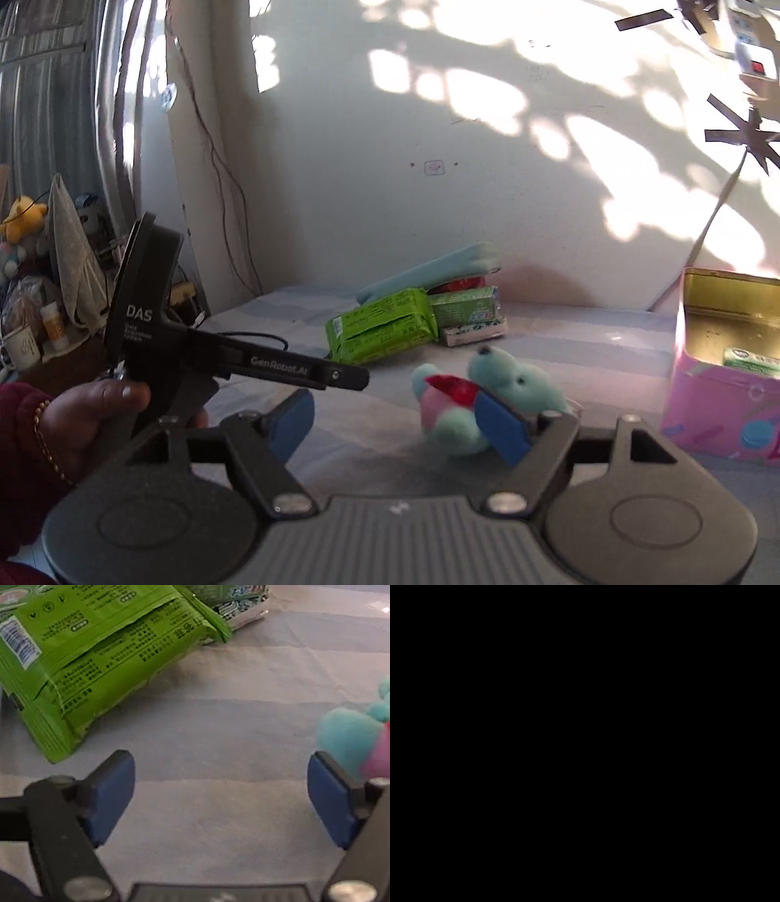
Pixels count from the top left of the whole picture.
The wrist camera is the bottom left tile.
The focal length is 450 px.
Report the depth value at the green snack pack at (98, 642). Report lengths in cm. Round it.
Around 23 cm.
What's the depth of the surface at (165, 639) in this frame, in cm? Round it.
Around 24 cm.
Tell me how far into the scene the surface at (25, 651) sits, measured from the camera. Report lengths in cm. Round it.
Around 22 cm.
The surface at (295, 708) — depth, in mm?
Around 269 mm.
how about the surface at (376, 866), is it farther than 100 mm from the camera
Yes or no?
No.
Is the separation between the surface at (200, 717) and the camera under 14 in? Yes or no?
Yes.
